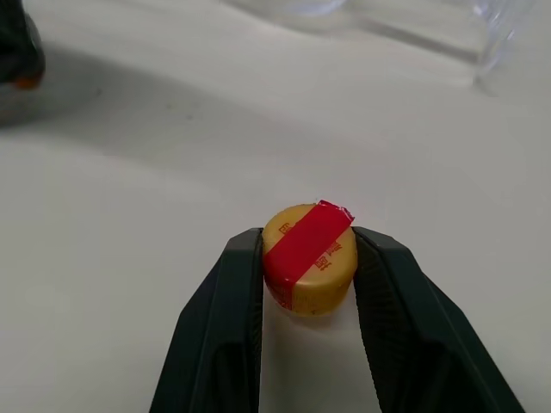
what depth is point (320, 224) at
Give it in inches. about 3.6 inches
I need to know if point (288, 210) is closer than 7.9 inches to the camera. yes
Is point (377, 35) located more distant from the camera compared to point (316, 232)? yes
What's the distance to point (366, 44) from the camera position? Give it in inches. about 8.3 inches
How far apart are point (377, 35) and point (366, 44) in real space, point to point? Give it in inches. about 0.4 inches
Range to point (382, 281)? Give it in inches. about 2.8 inches
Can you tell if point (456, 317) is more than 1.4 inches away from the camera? yes
